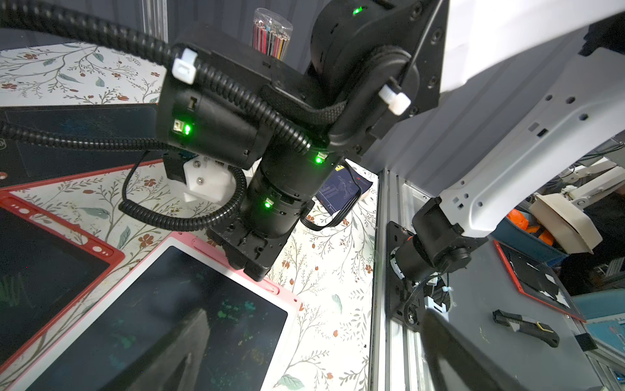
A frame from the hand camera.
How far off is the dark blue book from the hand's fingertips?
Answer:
0.380 meters.
